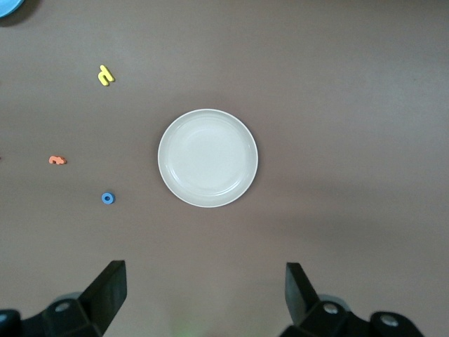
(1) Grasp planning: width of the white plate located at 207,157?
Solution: 19.7 centimeters.
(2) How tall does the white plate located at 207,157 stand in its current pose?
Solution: 2.0 centimeters.
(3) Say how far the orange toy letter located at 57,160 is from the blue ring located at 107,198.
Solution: 12.8 centimeters.
